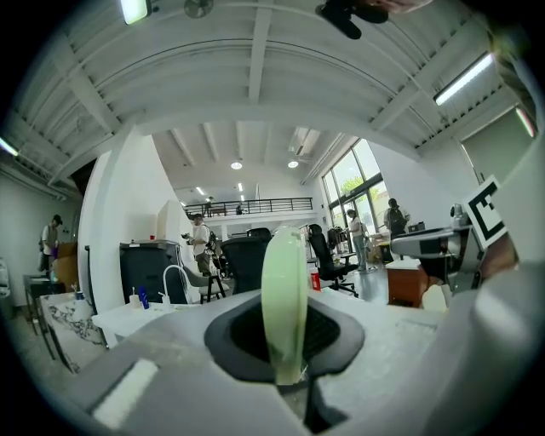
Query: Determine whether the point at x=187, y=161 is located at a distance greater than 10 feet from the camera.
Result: yes
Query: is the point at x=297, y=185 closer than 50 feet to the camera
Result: yes
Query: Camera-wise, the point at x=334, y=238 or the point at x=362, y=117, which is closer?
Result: the point at x=362, y=117
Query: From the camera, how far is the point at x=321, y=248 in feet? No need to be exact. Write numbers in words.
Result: five feet
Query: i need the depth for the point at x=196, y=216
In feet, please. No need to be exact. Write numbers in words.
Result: eight feet
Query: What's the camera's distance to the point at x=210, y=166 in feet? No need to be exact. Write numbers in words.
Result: twenty feet
